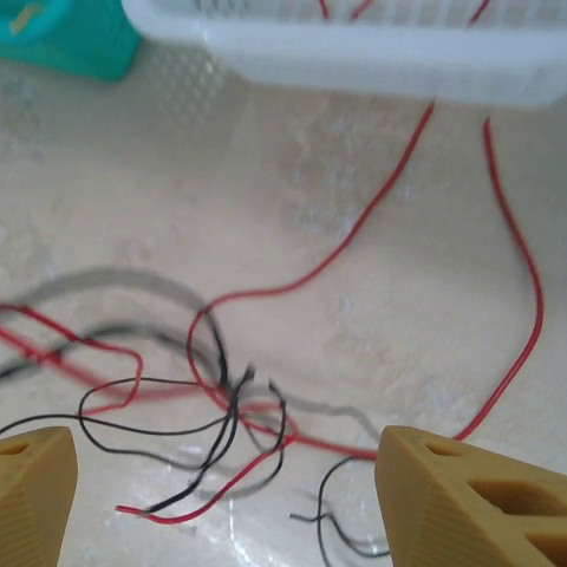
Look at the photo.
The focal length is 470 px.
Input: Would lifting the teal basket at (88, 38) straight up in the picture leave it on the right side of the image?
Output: No.
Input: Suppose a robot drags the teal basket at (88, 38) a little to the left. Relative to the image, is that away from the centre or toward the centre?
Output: Away from the centre.
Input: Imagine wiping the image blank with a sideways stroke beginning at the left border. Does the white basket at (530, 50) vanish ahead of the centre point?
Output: No.
